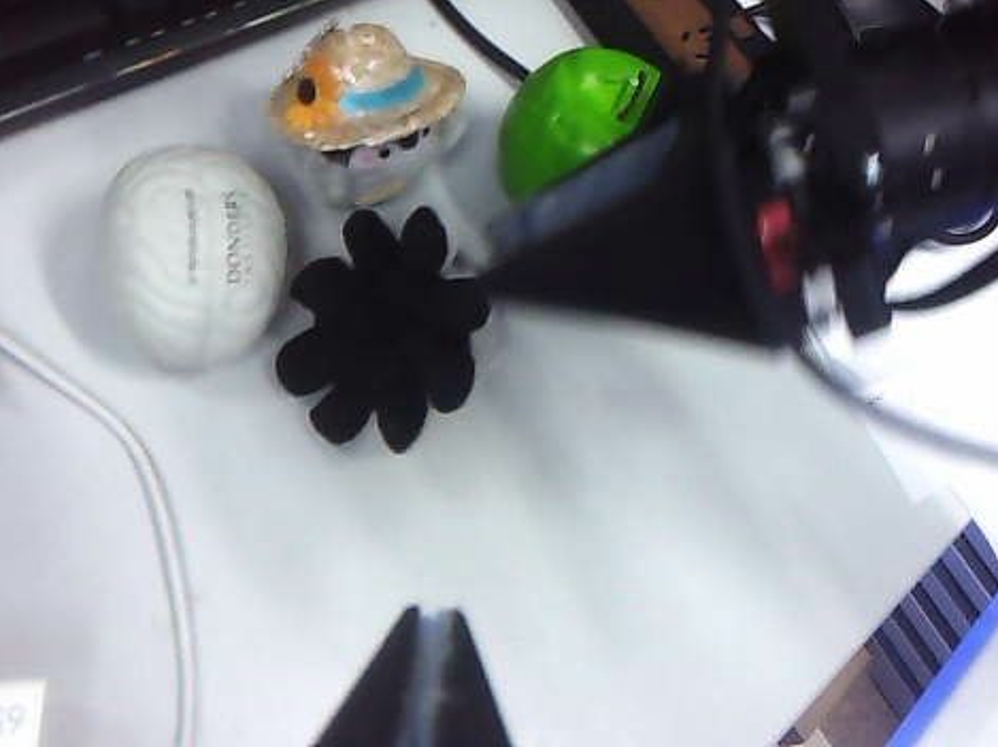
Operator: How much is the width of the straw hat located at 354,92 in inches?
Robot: 1.9 inches
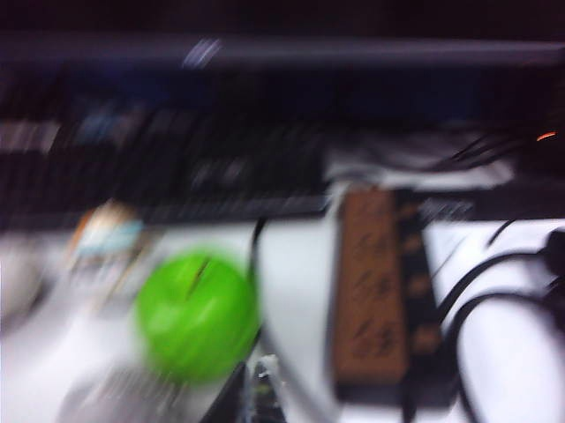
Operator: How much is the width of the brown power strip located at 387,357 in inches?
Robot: 2.5 inches
